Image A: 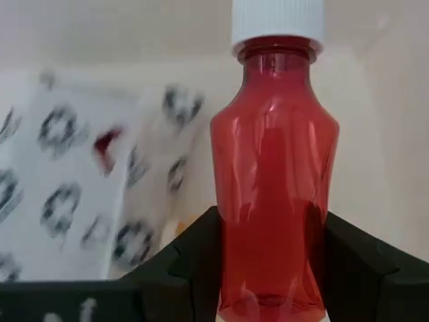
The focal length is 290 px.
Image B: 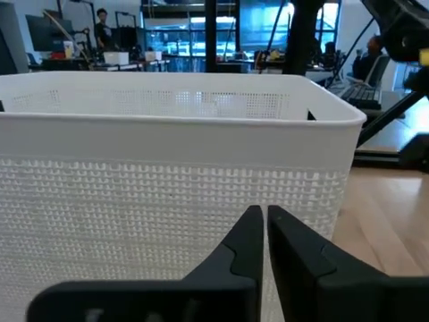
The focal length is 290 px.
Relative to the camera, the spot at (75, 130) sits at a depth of 0.155 meters.
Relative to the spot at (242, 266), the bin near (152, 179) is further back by 0.099 meters.
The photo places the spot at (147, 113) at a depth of 0.434 meters.
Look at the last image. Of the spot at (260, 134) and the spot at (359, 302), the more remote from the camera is the spot at (260, 134).
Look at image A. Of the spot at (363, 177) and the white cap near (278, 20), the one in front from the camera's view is the white cap near (278, 20).
